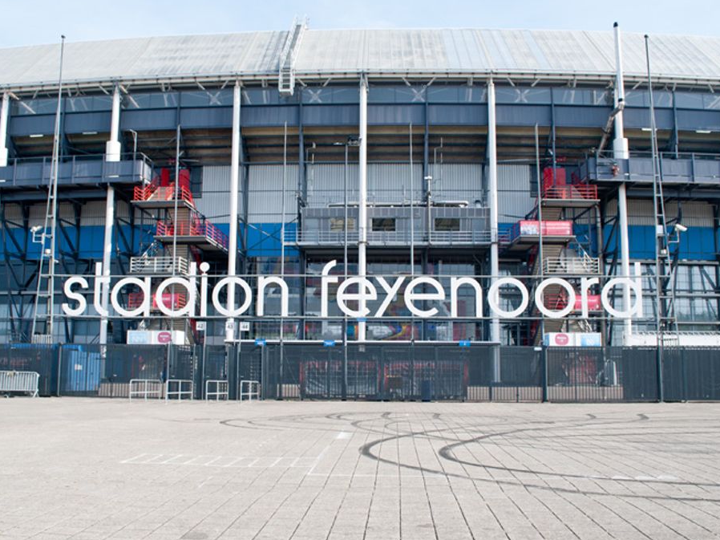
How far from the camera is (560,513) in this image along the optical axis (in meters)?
7.03

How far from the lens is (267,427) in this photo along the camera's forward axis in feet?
54.1

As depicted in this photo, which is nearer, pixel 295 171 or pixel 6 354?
pixel 6 354

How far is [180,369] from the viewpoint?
2956cm

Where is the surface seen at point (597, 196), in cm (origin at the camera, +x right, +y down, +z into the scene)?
(1544, -480, 4561)

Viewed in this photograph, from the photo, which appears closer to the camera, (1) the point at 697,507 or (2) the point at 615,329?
(1) the point at 697,507

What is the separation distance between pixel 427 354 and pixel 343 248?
1696 cm

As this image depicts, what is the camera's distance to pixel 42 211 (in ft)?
161

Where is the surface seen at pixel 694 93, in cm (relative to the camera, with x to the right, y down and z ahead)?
(2186, -1153, 4607)

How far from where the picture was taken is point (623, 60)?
47317 mm

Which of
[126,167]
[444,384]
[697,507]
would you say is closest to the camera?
[697,507]

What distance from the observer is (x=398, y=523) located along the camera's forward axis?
657 centimetres

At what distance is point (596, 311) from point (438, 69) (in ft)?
59.2

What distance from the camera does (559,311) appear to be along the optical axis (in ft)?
121

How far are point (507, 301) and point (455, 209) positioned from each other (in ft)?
25.0

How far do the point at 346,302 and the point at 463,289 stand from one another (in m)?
9.21

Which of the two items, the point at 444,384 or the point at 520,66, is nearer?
the point at 444,384

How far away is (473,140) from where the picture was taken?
156 feet

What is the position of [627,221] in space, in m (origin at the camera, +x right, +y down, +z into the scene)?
(18.00, -3.24, 47.31)

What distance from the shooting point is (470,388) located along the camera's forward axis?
2866 centimetres

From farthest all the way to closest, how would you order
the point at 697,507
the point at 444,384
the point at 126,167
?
the point at 126,167 → the point at 444,384 → the point at 697,507

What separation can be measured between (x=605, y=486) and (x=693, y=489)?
0.99 meters

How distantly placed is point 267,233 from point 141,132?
11.0m
